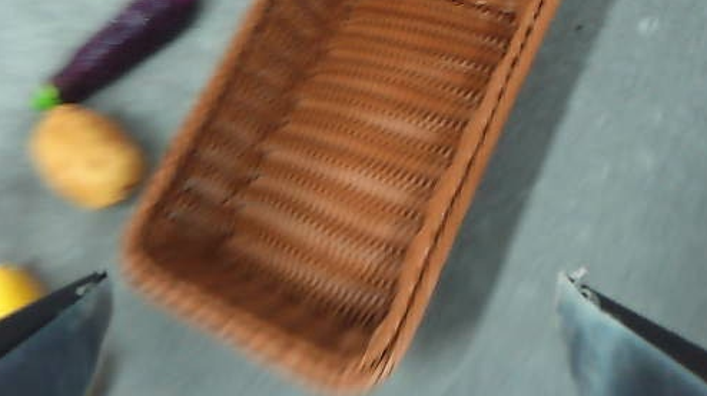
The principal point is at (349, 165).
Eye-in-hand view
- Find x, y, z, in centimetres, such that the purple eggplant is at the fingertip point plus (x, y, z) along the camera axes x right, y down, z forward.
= (-15.4, -14.0, 37.4)
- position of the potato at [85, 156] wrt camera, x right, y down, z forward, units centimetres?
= (-18.3, -0.6, 44.8)
